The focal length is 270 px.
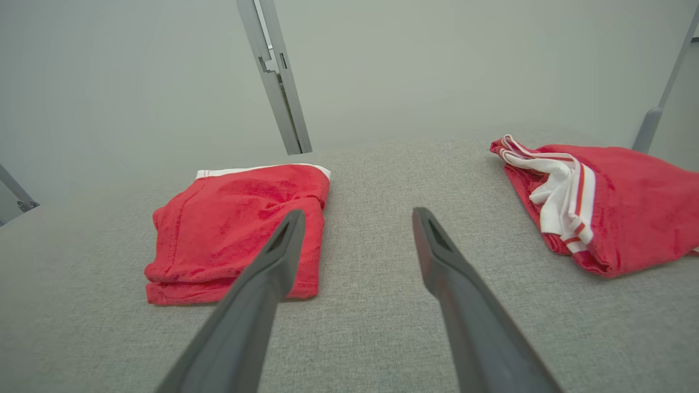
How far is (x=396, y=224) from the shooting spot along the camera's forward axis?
266mm

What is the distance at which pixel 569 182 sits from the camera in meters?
0.218

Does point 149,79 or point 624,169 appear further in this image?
point 149,79

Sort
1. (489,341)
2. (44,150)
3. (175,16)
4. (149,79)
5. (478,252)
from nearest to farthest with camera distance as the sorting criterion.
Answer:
(489,341) < (478,252) < (175,16) < (149,79) < (44,150)

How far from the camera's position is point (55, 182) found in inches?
35.01

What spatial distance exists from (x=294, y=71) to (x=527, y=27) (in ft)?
1.801

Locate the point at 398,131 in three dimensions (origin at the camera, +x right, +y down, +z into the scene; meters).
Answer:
(0.137, -0.176, 0.744)

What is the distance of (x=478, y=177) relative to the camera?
0.311m

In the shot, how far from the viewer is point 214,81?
0.686m

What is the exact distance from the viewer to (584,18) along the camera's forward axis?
57.6 centimetres

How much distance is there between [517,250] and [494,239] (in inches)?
0.76

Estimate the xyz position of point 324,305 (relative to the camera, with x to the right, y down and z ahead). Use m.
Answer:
(-0.019, 0.085, 0.209)

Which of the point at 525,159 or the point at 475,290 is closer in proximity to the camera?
the point at 475,290

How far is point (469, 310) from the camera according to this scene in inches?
2.68

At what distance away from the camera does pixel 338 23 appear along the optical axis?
1.991ft

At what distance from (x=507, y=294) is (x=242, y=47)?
718mm

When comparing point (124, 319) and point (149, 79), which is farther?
point (149, 79)

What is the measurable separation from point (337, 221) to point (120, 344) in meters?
0.209

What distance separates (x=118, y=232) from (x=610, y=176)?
1.732 ft

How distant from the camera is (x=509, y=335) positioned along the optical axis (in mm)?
61

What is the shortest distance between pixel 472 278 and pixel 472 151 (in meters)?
0.333

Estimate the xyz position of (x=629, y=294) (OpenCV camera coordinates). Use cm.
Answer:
(19.4, 6.9, 17.8)

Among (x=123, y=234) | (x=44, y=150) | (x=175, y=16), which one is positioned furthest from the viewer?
(x=44, y=150)
